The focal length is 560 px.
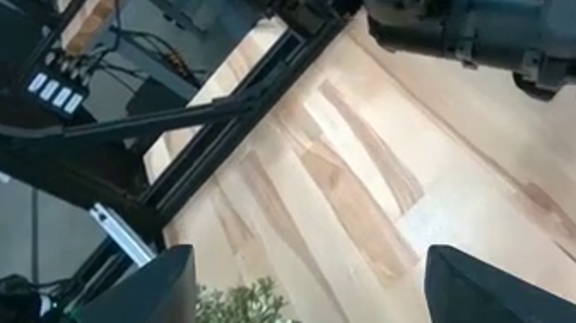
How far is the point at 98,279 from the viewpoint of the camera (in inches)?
33.04

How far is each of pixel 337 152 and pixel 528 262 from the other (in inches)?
9.90

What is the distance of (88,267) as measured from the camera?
0.86 metres

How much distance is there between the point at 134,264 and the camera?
0.80 metres

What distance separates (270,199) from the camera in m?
0.67

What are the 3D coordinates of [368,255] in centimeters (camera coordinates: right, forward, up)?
(7.6, 53.0, -8.9)

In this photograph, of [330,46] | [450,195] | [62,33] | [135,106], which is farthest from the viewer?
[135,106]

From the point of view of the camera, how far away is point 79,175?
0.71 metres

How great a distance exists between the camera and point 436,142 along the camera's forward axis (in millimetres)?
536

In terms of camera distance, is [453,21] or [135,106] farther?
[135,106]

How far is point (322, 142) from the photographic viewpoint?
0.65 m

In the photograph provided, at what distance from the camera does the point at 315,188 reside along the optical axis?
62.1 centimetres

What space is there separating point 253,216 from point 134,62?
127.6 centimetres

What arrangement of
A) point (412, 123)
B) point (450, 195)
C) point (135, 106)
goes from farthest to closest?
point (135, 106) → point (412, 123) → point (450, 195)

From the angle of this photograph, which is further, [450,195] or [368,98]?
[368,98]

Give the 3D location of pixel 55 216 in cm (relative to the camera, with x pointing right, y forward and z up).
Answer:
(-141.1, 332.5, -33.1)

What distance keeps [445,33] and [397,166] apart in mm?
229

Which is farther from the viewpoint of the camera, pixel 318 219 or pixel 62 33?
pixel 62 33

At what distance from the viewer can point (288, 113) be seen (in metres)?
0.72

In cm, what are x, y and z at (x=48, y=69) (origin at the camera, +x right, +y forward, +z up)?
(-76.7, 176.4, 29.6)

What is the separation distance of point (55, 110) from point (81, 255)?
1.26m

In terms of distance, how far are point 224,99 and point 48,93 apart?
4.189 feet

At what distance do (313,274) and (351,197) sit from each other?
0.288 ft
